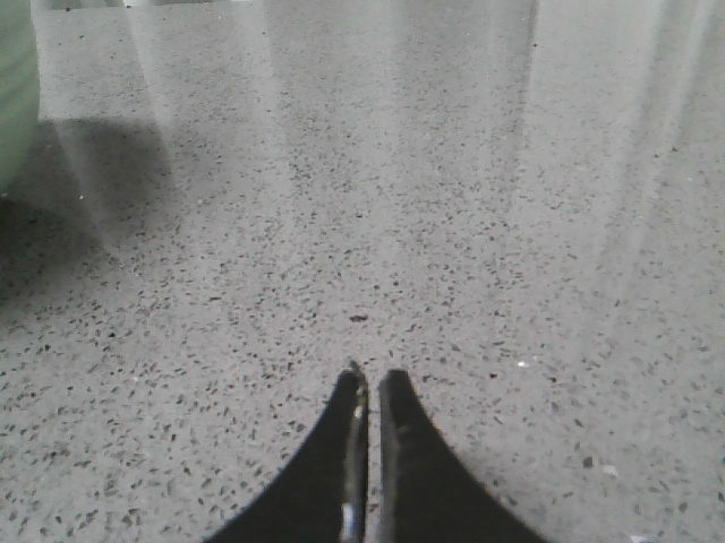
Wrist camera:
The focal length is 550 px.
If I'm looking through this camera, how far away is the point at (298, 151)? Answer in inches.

11.7 inches

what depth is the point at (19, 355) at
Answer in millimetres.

183 millimetres

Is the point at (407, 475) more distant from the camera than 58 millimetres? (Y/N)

Y

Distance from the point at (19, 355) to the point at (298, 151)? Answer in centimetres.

16.5 centimetres

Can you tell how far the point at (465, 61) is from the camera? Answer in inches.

16.0 inches

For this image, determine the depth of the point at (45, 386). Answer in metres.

0.172 metres

